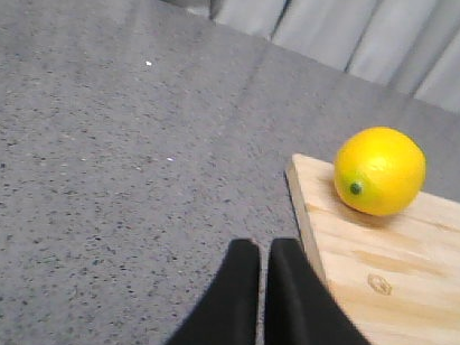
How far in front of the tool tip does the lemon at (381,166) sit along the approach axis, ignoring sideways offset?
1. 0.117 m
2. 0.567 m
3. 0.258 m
3
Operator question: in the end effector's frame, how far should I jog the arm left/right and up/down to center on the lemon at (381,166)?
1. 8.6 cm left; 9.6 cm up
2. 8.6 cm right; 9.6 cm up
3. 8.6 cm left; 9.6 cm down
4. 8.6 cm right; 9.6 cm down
4
